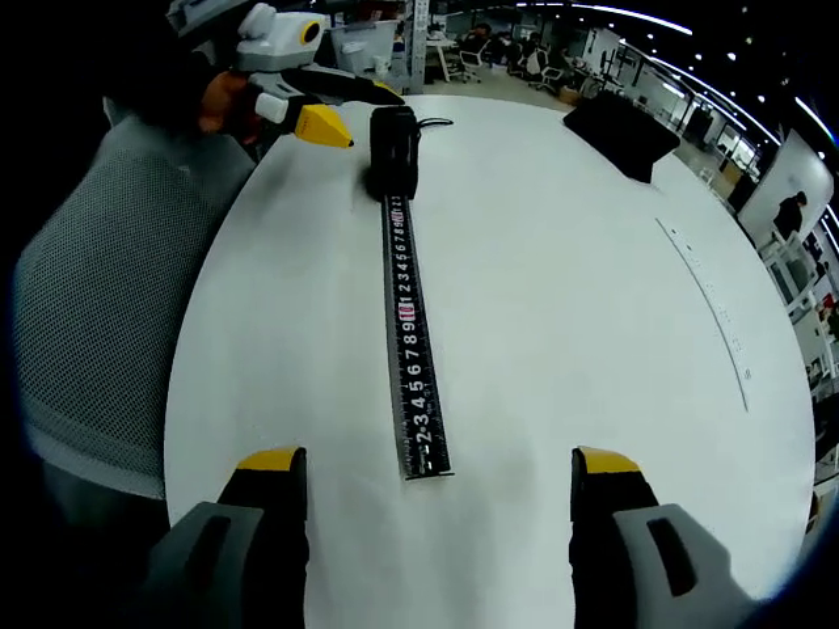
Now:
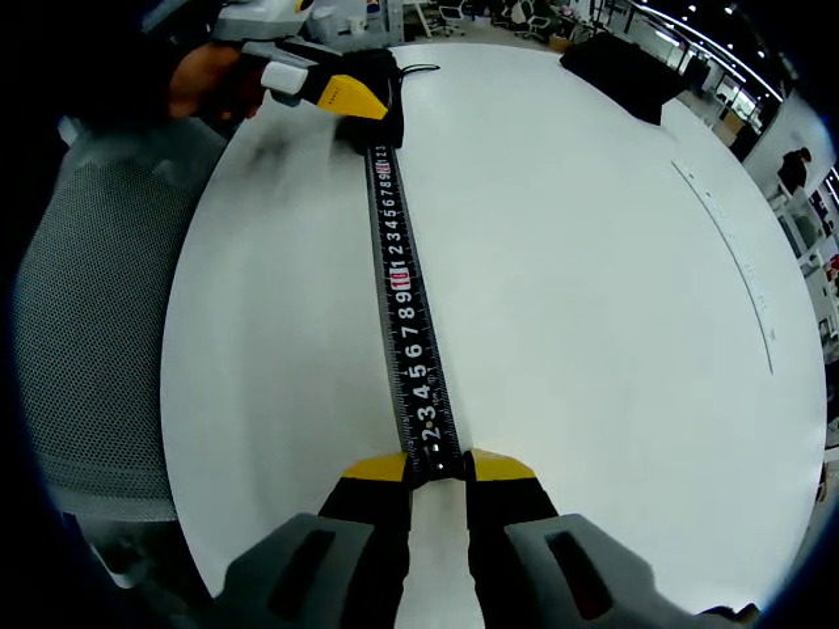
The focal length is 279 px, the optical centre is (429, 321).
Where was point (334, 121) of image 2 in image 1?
[356, 167]
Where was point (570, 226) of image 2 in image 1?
[553, 277]
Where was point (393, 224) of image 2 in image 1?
[404, 267]
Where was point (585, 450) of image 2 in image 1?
[554, 467]
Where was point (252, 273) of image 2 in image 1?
[274, 290]
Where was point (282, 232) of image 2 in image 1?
[304, 259]
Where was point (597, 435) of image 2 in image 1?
[565, 455]
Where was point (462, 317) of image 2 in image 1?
[452, 347]
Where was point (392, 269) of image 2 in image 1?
[401, 303]
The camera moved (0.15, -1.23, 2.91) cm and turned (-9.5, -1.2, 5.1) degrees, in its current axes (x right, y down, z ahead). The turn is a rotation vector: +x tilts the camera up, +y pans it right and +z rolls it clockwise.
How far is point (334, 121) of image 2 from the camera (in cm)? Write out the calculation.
Match in image 1: (356, 167)
Lens distortion: too large to triangulate
Depth ≈ 23.0 cm
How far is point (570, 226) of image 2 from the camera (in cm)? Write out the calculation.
Match in image 1: (553, 277)
Lens distortion: too large to triangulate
Depth ≈ 17.2 cm
